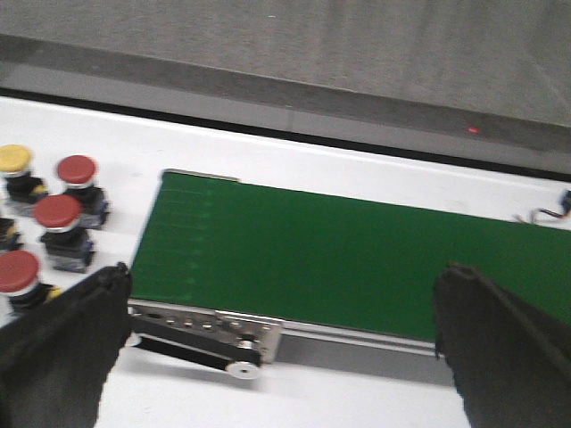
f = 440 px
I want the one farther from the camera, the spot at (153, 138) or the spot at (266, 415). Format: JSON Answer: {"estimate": "spot at (153, 138)"}
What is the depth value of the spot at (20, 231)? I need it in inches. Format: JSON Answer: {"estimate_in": 17.9}
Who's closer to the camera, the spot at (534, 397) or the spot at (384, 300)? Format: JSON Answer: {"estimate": "spot at (534, 397)"}
